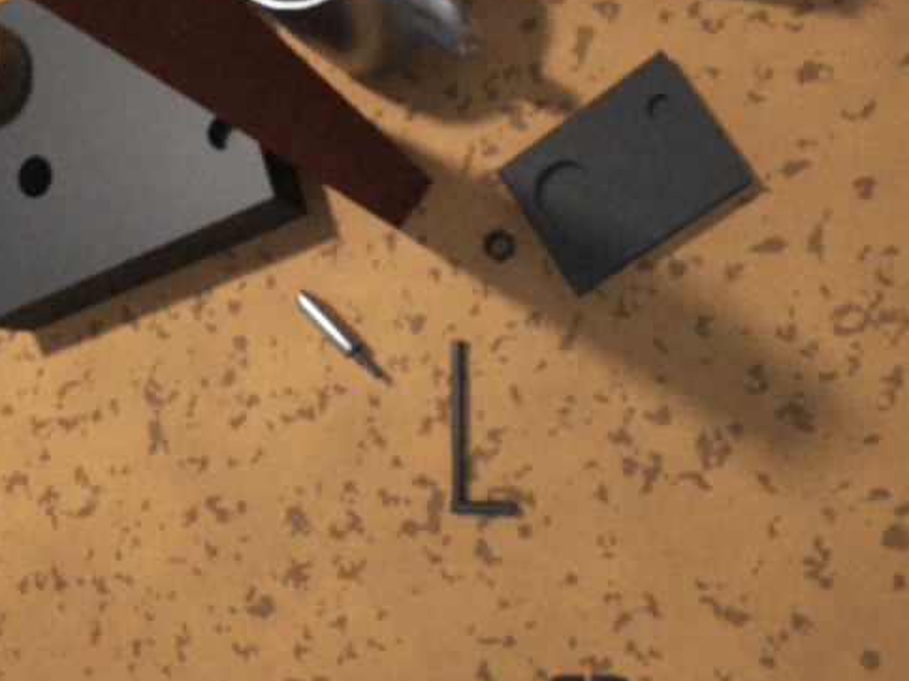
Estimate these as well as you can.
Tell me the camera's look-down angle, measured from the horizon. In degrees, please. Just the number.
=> 72
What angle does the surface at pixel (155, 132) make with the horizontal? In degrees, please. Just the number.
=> 0
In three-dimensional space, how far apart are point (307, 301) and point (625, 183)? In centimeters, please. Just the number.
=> 15.3
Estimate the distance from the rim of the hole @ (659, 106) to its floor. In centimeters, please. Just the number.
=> 0.3
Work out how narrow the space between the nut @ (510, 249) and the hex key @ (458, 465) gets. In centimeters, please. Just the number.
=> 3.8
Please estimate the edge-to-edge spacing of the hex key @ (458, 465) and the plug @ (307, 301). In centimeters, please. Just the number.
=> 3.3
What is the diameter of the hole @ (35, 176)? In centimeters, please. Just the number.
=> 2.1
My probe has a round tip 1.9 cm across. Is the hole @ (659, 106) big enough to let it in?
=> No
